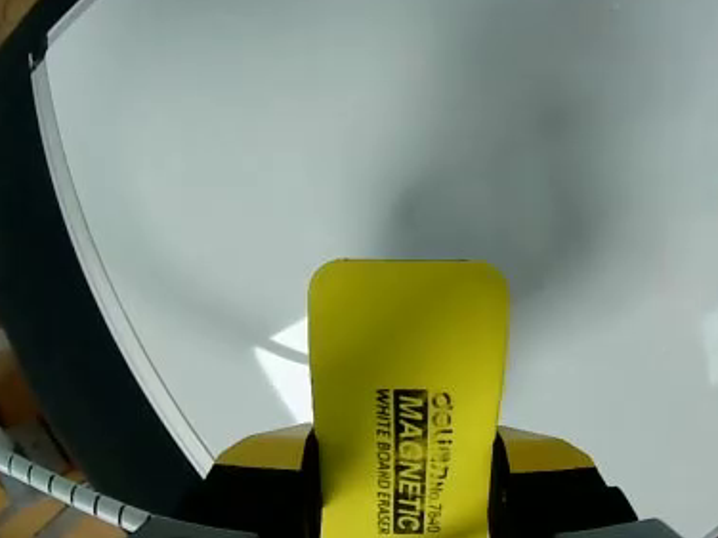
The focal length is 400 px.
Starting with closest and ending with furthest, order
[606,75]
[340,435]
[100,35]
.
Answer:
[340,435] → [606,75] → [100,35]

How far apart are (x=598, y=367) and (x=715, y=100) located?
16.8 centimetres

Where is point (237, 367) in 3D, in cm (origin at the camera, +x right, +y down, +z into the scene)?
(-6.2, 4.9, 19.2)

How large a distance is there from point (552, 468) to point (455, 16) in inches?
7.32

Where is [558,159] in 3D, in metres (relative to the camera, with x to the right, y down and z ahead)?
(0.090, -0.050, 0.162)

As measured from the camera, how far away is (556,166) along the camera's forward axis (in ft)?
0.54

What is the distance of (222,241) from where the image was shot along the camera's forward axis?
0.18 meters

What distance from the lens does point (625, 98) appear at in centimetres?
15.4

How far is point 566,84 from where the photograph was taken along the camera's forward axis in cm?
15.7

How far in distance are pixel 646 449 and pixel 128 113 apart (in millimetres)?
350

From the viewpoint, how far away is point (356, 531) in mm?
89

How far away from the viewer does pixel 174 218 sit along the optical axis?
7.37 inches

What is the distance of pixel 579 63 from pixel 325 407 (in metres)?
0.18

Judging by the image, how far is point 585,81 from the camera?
156mm

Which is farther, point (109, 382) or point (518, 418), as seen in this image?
point (109, 382)

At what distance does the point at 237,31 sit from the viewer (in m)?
0.17

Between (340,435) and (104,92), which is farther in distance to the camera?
(104,92)

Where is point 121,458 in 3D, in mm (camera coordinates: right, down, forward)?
(-162, 126, 213)

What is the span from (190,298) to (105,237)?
2.58 inches

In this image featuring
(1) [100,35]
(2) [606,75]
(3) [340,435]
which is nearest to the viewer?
(3) [340,435]

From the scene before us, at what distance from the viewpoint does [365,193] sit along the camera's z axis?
0.17 metres

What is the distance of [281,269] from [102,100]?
0.15 m

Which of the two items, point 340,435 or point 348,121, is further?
point 348,121
